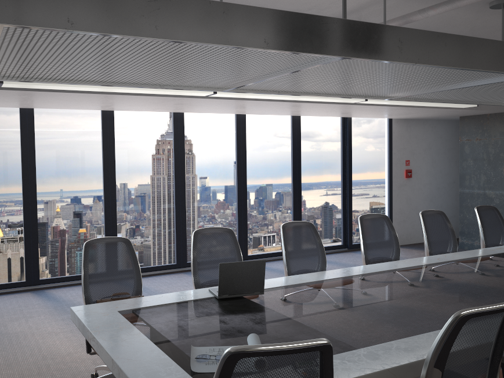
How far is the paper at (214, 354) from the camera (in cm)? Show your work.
Edge pixels: (190, 358), (261, 343)
True size ≈ 37.5 cm
Apparent size = √((261 - 190)² + (358 - 343)²) = 73 px
Focal length ≈ 510 px
Distance from the camera = focal length · true size / apparent size = 510 · 37.5 / 73 = 262.0 cm
